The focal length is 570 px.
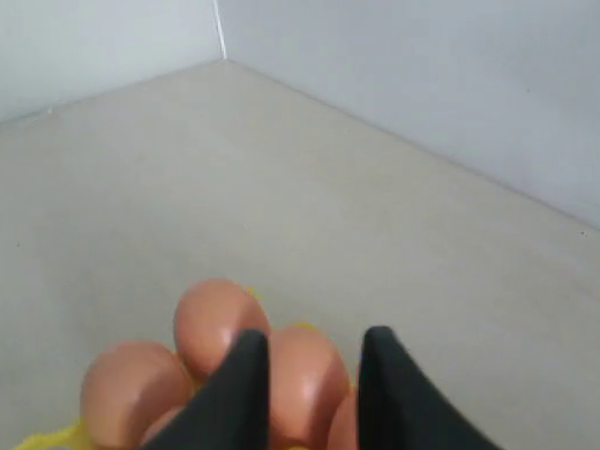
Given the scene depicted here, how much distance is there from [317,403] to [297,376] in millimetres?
13

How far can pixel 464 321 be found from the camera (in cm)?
32.1

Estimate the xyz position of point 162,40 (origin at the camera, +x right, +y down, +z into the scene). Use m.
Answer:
(-0.164, -0.220, 0.685)

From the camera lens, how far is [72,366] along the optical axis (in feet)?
1.084

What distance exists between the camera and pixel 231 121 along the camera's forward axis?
58.7 centimetres

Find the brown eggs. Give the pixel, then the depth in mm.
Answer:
(297, 384), 220 mm

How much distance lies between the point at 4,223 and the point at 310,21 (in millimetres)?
328

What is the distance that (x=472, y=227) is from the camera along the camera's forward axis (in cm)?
39.1

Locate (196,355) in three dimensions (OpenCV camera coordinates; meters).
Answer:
(-0.045, 0.058, 0.254)

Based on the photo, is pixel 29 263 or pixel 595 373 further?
pixel 29 263

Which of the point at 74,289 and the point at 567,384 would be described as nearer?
the point at 567,384

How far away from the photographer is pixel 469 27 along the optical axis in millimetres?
394

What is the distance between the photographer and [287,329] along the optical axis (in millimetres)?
238

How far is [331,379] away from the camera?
0.224 metres

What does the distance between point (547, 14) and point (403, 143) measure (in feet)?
0.597

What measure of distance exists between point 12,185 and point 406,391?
51.6cm

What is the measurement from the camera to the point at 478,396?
11.01 inches

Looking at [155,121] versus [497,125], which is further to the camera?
[155,121]
